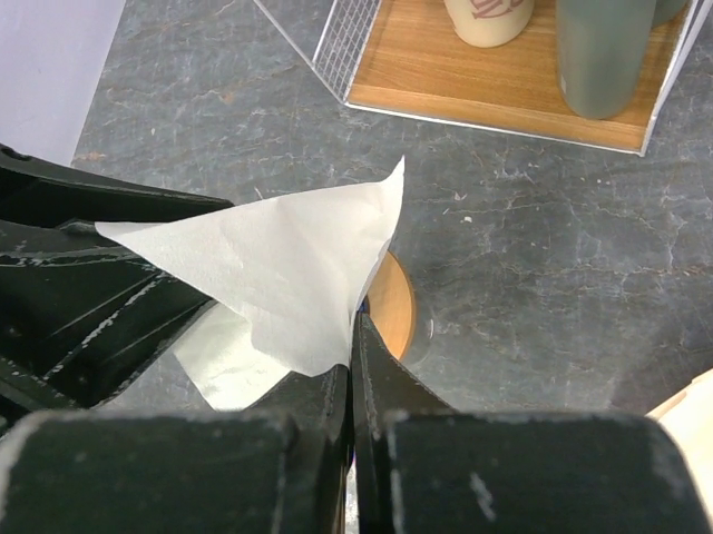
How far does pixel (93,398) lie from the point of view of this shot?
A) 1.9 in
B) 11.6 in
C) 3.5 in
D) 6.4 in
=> D
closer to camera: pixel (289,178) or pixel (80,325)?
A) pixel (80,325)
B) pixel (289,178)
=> A
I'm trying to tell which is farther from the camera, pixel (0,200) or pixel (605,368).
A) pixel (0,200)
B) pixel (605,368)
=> B
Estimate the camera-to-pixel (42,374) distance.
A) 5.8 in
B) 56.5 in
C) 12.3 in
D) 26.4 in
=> A
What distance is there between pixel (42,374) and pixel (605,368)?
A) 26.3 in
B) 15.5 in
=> B
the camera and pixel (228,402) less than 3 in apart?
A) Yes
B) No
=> B
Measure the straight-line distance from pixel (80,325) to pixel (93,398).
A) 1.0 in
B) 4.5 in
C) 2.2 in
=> A
